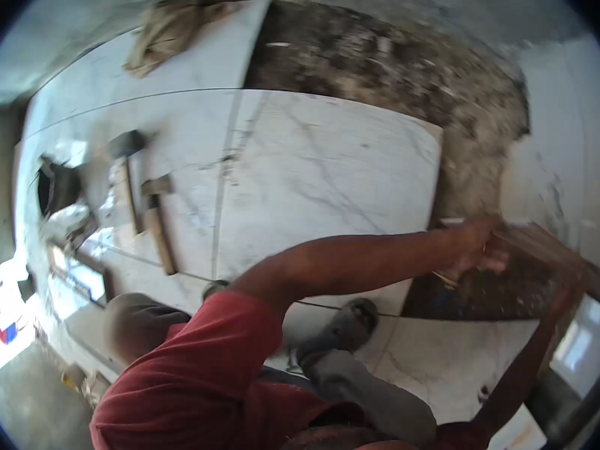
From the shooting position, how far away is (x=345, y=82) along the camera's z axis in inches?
19.03

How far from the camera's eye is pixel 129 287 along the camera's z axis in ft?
1.964

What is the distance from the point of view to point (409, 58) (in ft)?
1.495

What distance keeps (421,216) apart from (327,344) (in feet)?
1.277

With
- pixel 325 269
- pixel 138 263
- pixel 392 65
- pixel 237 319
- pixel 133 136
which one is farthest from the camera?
pixel 138 263

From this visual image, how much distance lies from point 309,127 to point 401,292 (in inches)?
18.18

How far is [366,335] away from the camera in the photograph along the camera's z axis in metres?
0.532

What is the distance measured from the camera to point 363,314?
1.721 feet

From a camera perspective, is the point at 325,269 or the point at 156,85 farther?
the point at 156,85

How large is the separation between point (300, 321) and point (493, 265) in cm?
46.1

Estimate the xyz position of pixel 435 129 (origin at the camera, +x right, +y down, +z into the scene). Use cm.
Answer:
(32.8, -23.6, 45.8)

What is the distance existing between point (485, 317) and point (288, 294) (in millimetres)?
762

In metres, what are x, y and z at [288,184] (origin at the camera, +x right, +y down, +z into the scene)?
(-0.025, -0.092, 0.516)

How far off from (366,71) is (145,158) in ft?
2.097

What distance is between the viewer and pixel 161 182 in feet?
1.762

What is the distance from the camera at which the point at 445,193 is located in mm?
520

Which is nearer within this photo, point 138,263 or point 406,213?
point 406,213

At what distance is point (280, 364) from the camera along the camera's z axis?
0.577m

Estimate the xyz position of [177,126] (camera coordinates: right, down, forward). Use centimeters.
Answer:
(-32.1, -26.5, 50.7)

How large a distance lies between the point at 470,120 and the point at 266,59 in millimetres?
571

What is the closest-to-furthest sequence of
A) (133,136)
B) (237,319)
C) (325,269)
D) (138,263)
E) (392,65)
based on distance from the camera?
(237,319)
(325,269)
(392,65)
(133,136)
(138,263)

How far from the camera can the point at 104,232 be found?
611mm

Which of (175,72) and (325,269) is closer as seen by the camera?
(325,269)
